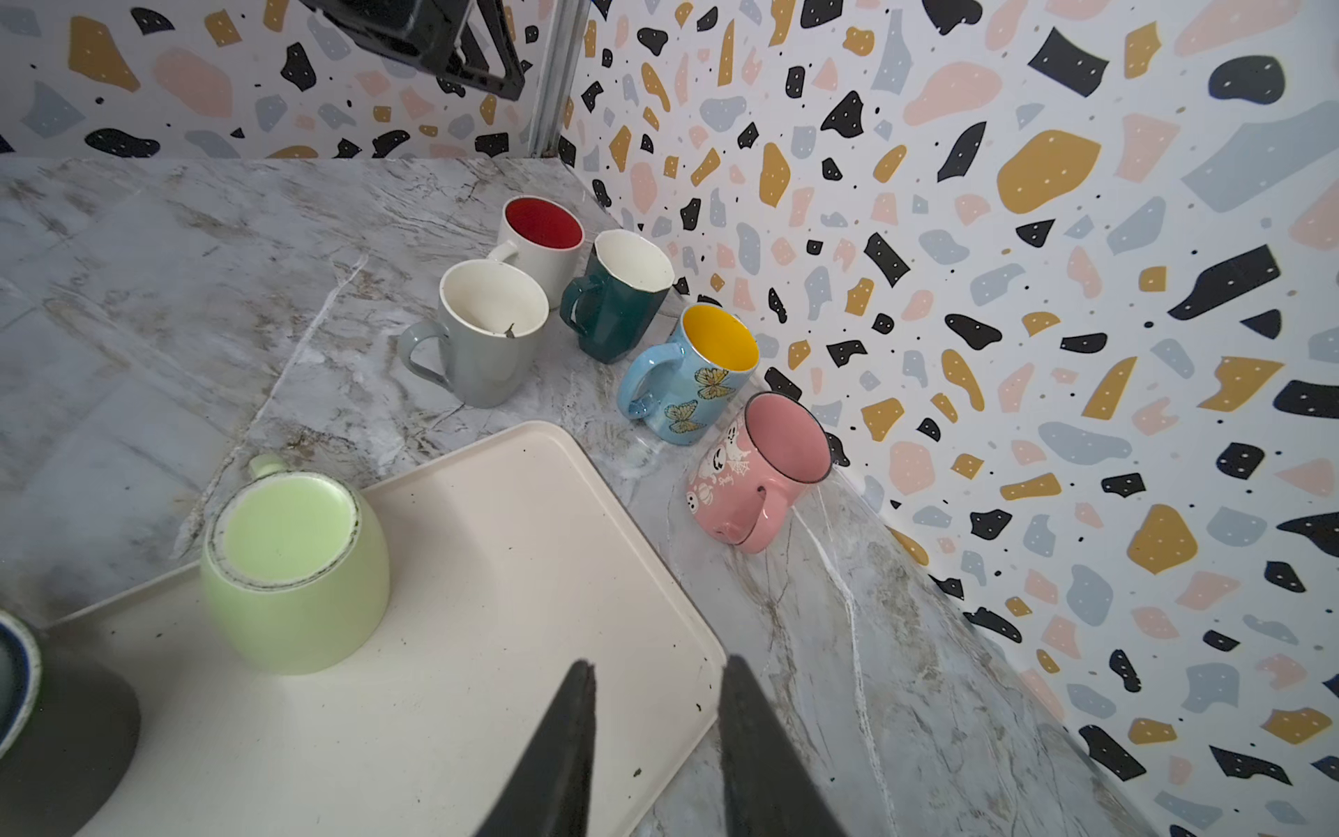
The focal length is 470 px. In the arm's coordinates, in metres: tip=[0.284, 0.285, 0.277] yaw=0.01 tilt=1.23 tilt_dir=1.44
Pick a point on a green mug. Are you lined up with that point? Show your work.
Green mug: pixel (297, 572)
Spot straight below the gripper: (482, 805)
Error right in the picture ≈ -0.110 m
Error up in the picture ≈ 0.067 m
Picture right, in the arm's axes = (cos(yaw), sin(yaw)) = (cos(0.01), sin(0.01)) = (1.000, 0.010)
Picture up, in the arm's axes = (-sin(yaw), cos(yaw)) = (-0.010, 1.000)
Move = error right · picture right + error up · picture up = -0.110 · (1.000, 0.010) + 0.067 · (-0.010, 1.000) = (-0.111, 0.066) m
New position = tip + move = (0.284, 0.285) + (-0.111, 0.066) = (0.173, 0.351) m
Distance to move = √((-0.111)² + 0.066²) = 0.129 m
Lined up (within 0.02 m)? 0.129 ≥ 0.02, so no
